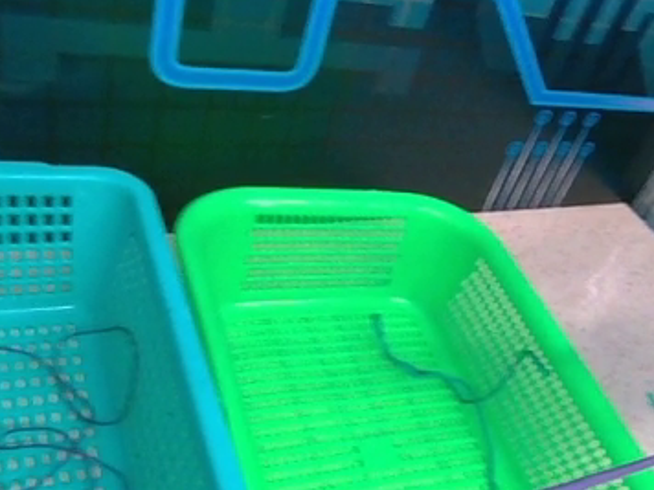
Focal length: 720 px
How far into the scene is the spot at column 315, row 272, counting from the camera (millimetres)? Approximately 596 millimetres.
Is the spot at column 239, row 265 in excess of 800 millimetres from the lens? no
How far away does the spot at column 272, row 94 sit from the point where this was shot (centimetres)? 59.0 centimetres.
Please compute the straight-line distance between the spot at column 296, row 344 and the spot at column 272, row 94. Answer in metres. Close to 0.202 metres.
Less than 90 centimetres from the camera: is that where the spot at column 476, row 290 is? yes
